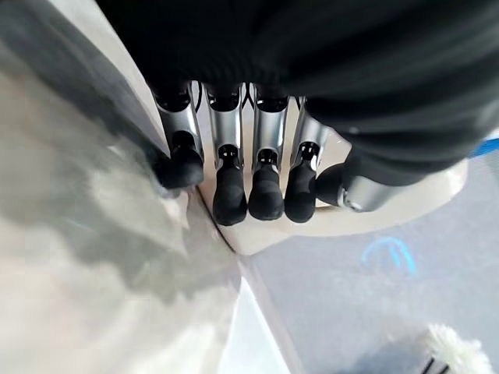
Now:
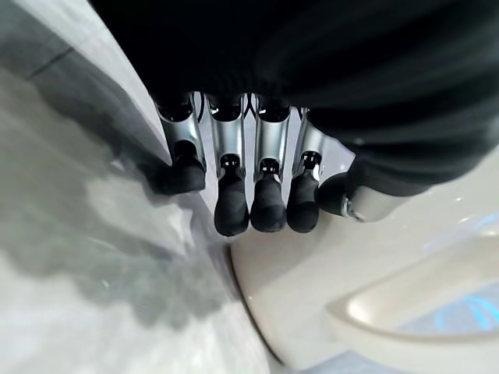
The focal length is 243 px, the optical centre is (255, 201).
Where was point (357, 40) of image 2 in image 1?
on the gripper
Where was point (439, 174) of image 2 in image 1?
on the gripper
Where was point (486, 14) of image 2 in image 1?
on the gripper
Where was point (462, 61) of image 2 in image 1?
on the gripper
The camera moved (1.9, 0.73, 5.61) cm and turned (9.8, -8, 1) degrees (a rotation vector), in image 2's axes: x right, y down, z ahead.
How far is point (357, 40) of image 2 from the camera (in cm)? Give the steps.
Match in image 1: it moves with the camera, so can't triangulate
Estimated depth ≈ 5.0 cm
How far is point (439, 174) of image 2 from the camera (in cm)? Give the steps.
Match in image 1: it moves with the camera, so can't triangulate
Estimated depth ≈ 7.0 cm
